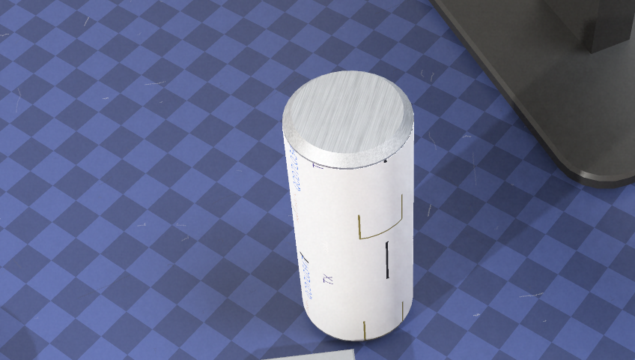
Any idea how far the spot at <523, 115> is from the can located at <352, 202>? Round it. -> 8 inches
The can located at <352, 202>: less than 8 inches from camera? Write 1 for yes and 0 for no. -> 0
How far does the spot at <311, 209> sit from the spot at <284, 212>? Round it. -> 5 inches
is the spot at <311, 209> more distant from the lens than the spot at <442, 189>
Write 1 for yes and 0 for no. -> 0
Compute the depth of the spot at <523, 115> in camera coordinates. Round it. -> 26 inches
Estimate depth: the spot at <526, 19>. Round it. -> 27 inches
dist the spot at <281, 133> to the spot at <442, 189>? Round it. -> 4 inches
